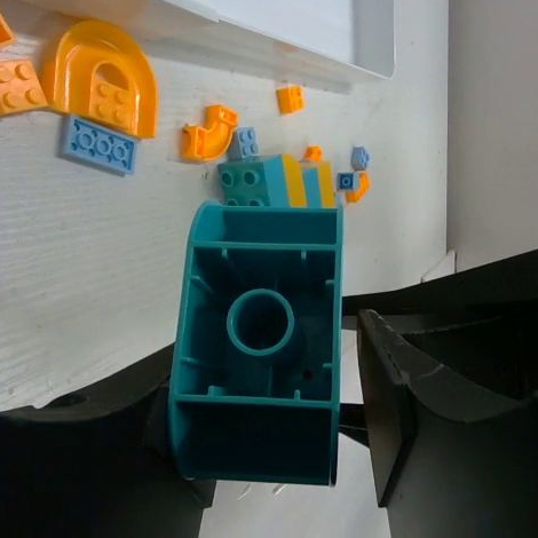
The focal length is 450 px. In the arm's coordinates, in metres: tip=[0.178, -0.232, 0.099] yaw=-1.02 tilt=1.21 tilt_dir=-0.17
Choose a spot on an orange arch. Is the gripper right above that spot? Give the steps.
Orange arch: pixel (99, 79)
Spot straight below the gripper: (111, 295)
Offset right in the image ≈ -0.006 m
Offset up in the image ≈ 0.091 m
Image right, in the arm's axes = (cos(yaw), sin(yaw)) = (cos(-1.02), sin(-1.02)) = (0.523, -0.852)
Image up, in the arm's axes = (-sin(yaw), cos(yaw)) = (0.852, 0.523)
Move = offset right × image right + offset up × image up = -0.006 × (0.523, -0.852) + 0.091 × (0.852, 0.523) = (0.074, 0.053) m
New position = tip + move = (0.178, -0.232) + (0.074, 0.053) = (0.252, -0.179) m
Length of the move = √(0.074² + 0.053²) = 0.091 m
Lined up (within 0.02 m)? 0.091 ≥ 0.02, so no
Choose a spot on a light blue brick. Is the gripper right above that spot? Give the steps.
Light blue brick: pixel (94, 143)
Spot straight below the gripper: (111, 295)
Offset right in the image ≈ -0.008 m
Offset up in the image ≈ 0.065 m
Image right, in the arm's axes = (cos(yaw), sin(yaw)) = (cos(-1.02), sin(-1.02)) = (0.523, -0.852)
Image up, in the arm's axes = (-sin(yaw), cos(yaw)) = (0.852, 0.523)
Move = offset right × image right + offset up × image up = -0.008 × (0.523, -0.852) + 0.065 × (0.852, 0.523) = (0.051, 0.041) m
New position = tip + move = (0.178, -0.232) + (0.051, 0.041) = (0.229, -0.191) m
Length of the move = √(0.051² + 0.041²) = 0.065 m
Lined up (within 0.02 m)? 0.065 ≥ 0.02, so no
